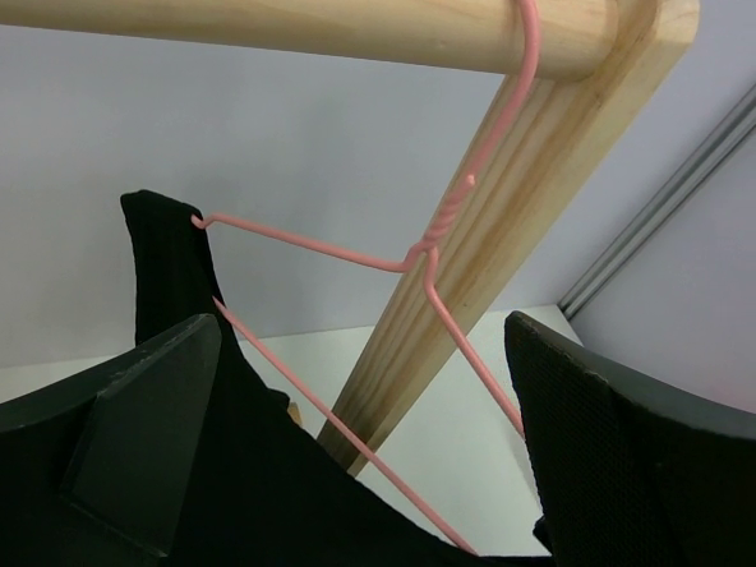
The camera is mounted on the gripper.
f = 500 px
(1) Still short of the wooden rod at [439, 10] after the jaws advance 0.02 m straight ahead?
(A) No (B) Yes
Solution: B
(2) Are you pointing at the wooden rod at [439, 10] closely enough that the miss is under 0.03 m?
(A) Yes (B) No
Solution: B
